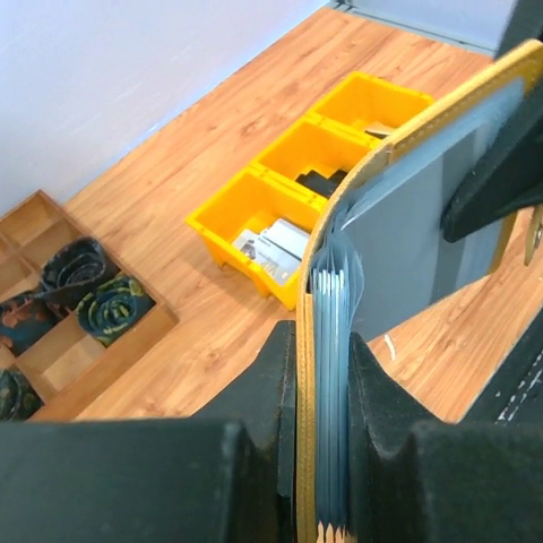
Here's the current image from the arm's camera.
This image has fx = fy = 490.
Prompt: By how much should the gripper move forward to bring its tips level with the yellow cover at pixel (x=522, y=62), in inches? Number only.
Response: 1.8

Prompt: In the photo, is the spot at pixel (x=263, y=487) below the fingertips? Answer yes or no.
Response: Yes.

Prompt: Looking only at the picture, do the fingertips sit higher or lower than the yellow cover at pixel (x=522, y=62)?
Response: Lower.

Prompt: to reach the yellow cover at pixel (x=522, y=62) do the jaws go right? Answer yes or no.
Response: Yes.

